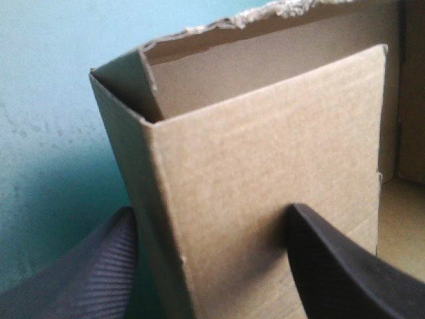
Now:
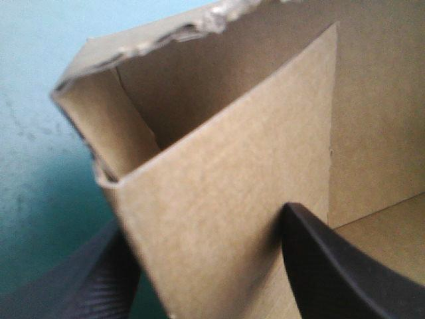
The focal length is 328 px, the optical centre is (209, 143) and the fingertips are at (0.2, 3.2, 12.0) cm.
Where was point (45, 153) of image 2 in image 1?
[36, 148]
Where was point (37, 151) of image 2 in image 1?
[29, 146]
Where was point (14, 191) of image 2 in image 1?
[10, 180]
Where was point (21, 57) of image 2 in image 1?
[13, 63]
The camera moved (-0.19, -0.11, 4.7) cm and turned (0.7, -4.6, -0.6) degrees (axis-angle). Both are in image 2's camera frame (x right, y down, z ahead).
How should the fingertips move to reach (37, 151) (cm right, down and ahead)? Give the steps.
Same point in image 1: (29, 146)
Lens distortion: small
Corrected for the turn = (29, 146) rotated by (-0.7, 4.6, 0.6) degrees = (62, 148)
Shift in x = 62 - 37 = 25 px
Pixels from centre = 62 - 209 = -147 px
Depth = (focal length · move right - pixels from centre · move ahead) / shift = (328 · (-0.19) - (-147) · 4.7) / 25 = (-62.32 - (-690.9)) / 25 = 628.58 / 25 = 25.1 cm
Right of the camera = (x - centre x) · depth / focal length = (37 - 209) · 25.1 / 328 = -13.2 cm
Down from the camera = (y - centre y) · depth / focal length = (151 - 143) · 25.1 / 328 = 0.6 cm
From the fingertips = (right, down, depth) - fingertips = (-13.2, 0.6, 25.1) - (0.2, 3.2, 12.0) = (-13.4, -2.6, 13.1) cm
Is that point where the fingertips would close? no
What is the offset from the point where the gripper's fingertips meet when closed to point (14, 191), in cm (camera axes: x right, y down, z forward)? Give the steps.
Same point in image 1: (10, 180)
Lens distortion: small
Corrected for the turn = (10, 180) rotated by (-0.7, 4.6, 0.6) degrees = (44, 180)
Shift in x = 44 - 14 = 30 px
Pixels from centre = 44 - 209 = -165 px
Depth = (focal length · move right - pixels from centre · move ahead) / shift = (328 · (-0.19) - (-165) · 4.7) / 30 = (-62.32 - (-775.5)) / 30 = 713.18 / 30 = 23.8 cm
Right of the camera ≈ -14.0 cm
Down from the camera ≈ 3.4 cm
From the fingertips = (right, down, depth) - fingertips = (-14.0, 3.4, 23.8) - (0.2, 3.2, 12.0) = (-14.2, 0.2, 11.8) cm
Is that point where the fingertips would close? no
